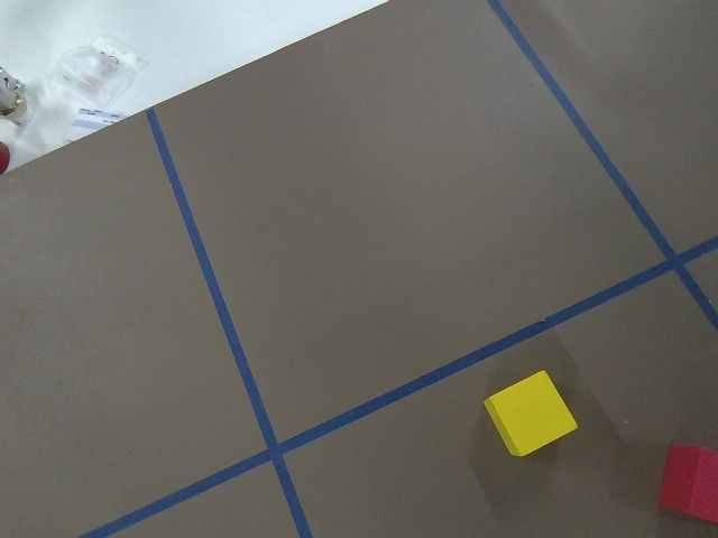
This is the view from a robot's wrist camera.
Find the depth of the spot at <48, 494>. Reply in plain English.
Roughly 47.7 centimetres from the viewpoint.

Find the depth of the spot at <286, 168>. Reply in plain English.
Roughly 54.8 centimetres from the viewpoint.

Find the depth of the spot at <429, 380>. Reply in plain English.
Roughly 47.1 centimetres from the viewpoint.

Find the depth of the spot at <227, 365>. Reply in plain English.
Roughly 49.4 centimetres from the viewpoint.

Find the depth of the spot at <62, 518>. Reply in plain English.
Roughly 47.0 centimetres from the viewpoint.

